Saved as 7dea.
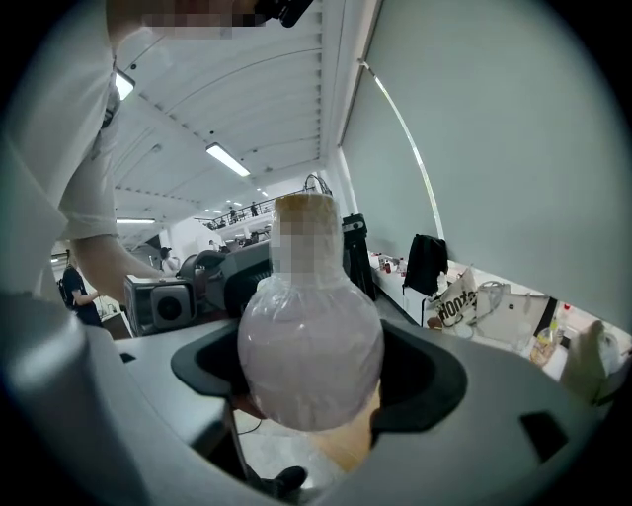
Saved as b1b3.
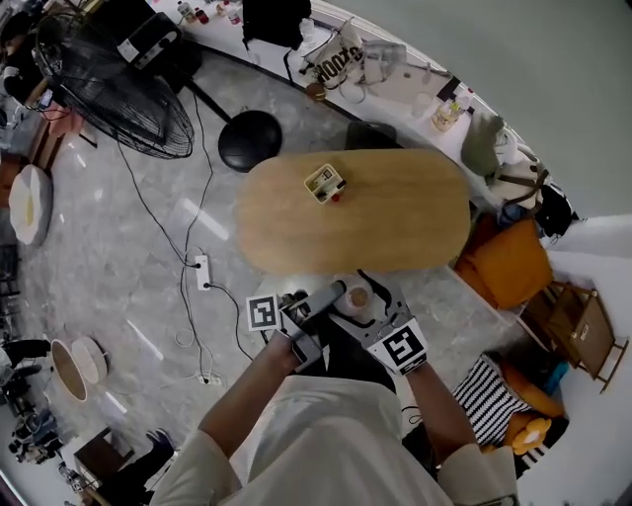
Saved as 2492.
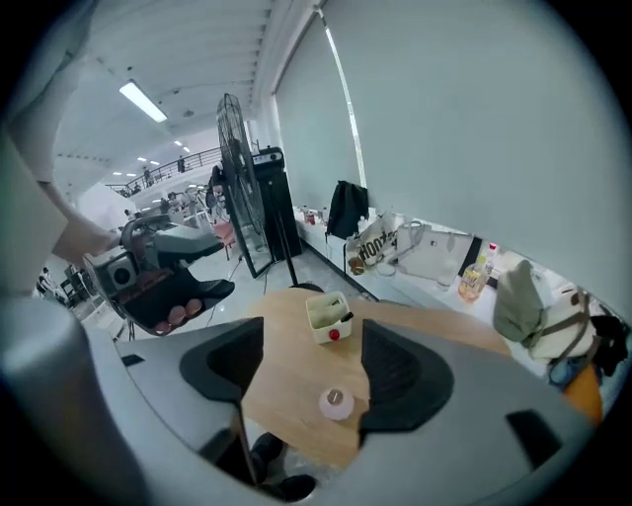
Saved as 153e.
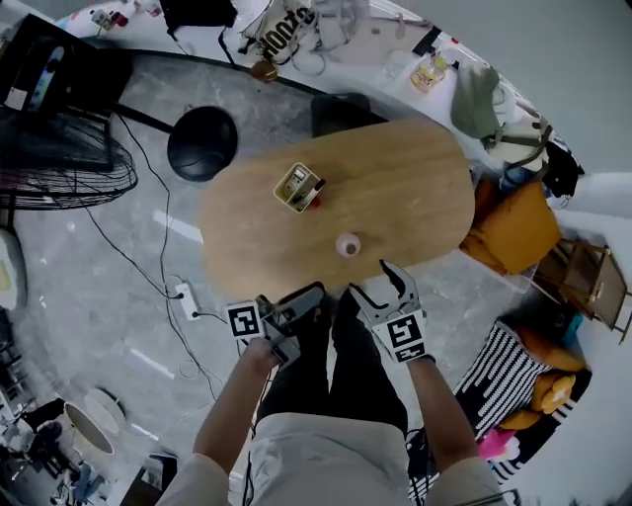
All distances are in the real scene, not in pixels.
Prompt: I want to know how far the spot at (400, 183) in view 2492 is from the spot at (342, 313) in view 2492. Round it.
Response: 0.8 meters

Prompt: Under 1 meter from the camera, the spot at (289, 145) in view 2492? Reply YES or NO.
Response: NO

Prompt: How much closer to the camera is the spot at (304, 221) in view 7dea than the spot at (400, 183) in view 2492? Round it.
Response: 0.7 meters

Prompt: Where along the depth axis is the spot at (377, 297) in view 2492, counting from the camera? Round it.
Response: 1.0 meters

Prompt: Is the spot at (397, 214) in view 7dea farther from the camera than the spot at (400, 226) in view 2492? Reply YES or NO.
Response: YES

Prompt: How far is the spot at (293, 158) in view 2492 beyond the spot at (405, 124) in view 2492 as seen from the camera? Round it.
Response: 1.5 meters

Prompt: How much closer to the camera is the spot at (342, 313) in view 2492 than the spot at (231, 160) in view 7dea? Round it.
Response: 1.7 meters

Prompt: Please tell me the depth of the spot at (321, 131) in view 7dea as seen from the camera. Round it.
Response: 2.5 meters

